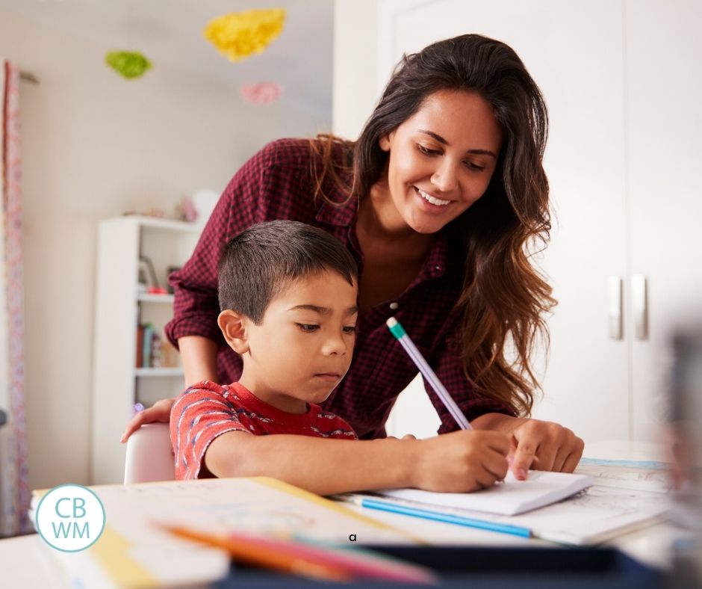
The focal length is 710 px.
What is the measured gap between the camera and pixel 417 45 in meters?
2.84

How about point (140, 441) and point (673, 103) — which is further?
point (673, 103)

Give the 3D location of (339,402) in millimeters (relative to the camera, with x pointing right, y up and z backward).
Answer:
(-23, -216, -1416)

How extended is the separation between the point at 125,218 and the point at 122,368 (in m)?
0.88

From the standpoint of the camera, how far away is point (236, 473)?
0.69m

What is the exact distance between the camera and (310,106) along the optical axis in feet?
18.1

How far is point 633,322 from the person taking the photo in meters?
2.26

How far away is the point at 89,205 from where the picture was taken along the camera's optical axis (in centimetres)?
432

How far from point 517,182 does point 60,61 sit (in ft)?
12.3

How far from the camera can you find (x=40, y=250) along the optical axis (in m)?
4.11

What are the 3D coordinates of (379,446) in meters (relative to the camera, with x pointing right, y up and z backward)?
(0.03, -0.15, -0.68)

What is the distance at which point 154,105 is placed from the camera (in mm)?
4660

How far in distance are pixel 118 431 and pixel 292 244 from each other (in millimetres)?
3522

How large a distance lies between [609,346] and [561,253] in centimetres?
36

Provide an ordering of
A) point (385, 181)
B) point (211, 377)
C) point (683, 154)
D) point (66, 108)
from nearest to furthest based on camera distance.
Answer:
point (211, 377), point (385, 181), point (683, 154), point (66, 108)

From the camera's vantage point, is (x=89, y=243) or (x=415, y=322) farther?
(x=89, y=243)

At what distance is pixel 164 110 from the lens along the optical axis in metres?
4.71

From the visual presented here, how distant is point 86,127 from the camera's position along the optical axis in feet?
14.1

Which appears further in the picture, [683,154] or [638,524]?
[683,154]

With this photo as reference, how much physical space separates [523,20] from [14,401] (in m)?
3.11

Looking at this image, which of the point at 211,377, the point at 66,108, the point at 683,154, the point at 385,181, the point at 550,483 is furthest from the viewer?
the point at 66,108

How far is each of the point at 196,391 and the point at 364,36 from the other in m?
2.47

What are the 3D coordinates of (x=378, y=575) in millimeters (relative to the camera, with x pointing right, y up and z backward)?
(10, -107, -270)
